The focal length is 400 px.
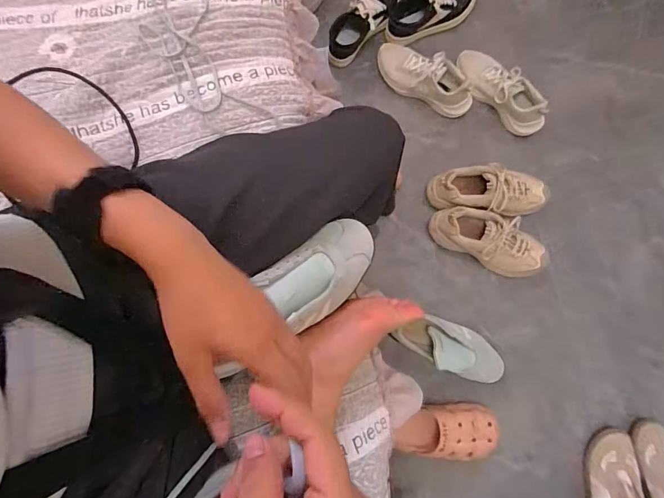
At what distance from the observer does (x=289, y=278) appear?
17.09 inches

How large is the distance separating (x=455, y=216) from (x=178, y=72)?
593 millimetres

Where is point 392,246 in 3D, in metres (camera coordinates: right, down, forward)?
(0.141, -0.009, 0.935)

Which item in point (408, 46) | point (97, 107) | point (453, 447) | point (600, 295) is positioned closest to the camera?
point (97, 107)

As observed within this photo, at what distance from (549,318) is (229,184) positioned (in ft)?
2.661

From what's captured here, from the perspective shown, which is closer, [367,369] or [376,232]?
[367,369]

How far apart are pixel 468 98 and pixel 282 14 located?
0.522 meters

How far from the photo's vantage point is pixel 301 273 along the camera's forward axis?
446 millimetres

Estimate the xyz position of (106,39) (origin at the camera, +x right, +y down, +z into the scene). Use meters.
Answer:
(-0.304, -0.282, 0.521)

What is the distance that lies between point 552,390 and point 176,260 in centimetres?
90.9

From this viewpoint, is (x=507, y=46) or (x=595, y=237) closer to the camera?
(x=595, y=237)

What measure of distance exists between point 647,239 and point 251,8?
38.57 inches

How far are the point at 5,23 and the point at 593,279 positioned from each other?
117.6 cm

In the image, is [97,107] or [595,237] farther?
[595,237]

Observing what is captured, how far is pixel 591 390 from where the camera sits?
87.7cm

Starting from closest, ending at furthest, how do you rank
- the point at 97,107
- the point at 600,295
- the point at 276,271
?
1. the point at 276,271
2. the point at 97,107
3. the point at 600,295

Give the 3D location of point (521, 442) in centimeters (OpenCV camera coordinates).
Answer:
(40.2, 40.8, 86.9)

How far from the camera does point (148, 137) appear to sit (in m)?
0.519

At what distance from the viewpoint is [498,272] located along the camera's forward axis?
91.1 centimetres

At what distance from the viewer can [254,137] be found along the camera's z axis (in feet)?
1.534

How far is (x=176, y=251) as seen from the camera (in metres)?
0.255

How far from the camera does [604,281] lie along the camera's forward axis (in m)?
0.916

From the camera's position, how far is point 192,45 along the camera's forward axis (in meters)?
0.514
